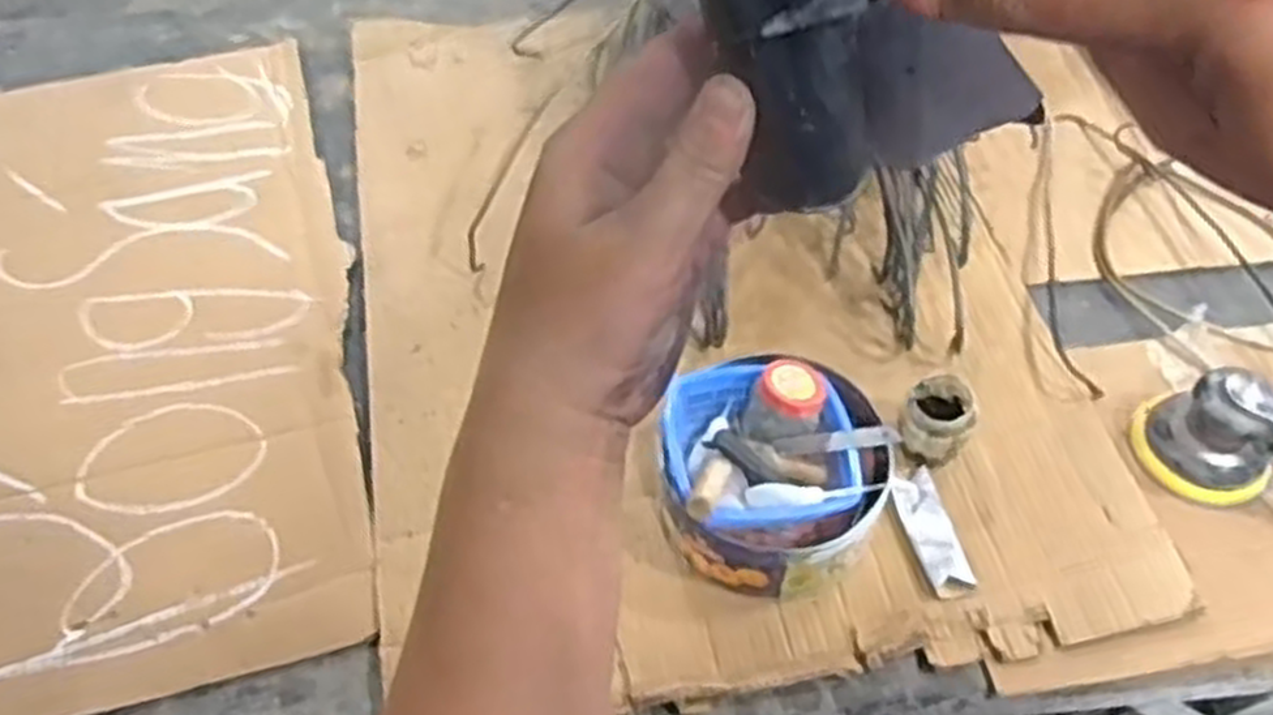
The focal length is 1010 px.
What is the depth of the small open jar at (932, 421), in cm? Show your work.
Edge pixels: (937, 374), (937, 468)
Actual span ≈ 8.1 cm
Apparent span = 468 − 374 = 94 px
Depth = focal length × actual span ÷ apparent span = 1010 × 8.1 ÷ 94 = 87.0 cm
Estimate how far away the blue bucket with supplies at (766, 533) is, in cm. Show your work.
Edge pixels: (774, 354), (774, 597)
Actual span ≈ 20.2 cm
Apparent span = 597 − 354 = 243 px
Depth = focal length × actual span ÷ apparent span = 1010 × 20.2 ÷ 243 = 84.0 cm
